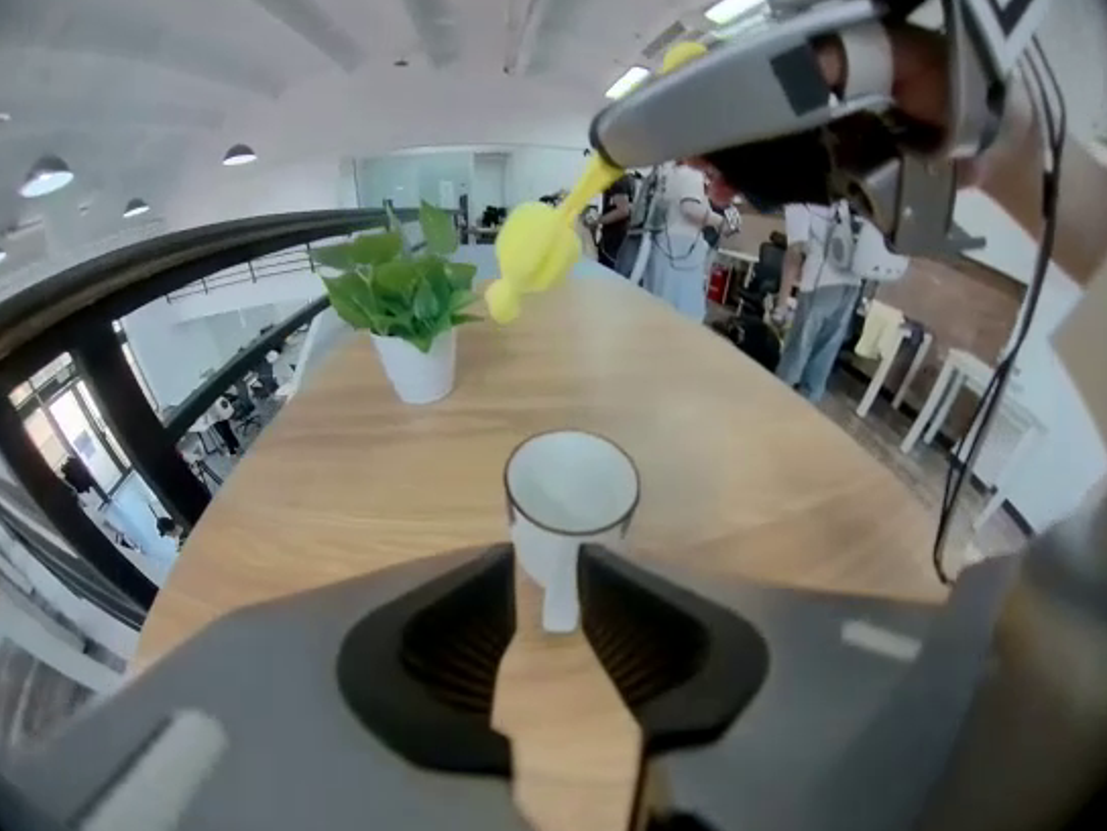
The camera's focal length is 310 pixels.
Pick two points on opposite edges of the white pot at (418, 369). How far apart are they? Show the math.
Physical size ~ 9.0 cm
Edge pixels: (384, 372), (455, 365)
Apparent size = sqrt((455 - 384)**2 + (372 - 365)**2) = 71 px
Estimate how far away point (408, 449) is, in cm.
31.9
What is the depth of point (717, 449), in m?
0.333
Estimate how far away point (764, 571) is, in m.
0.204
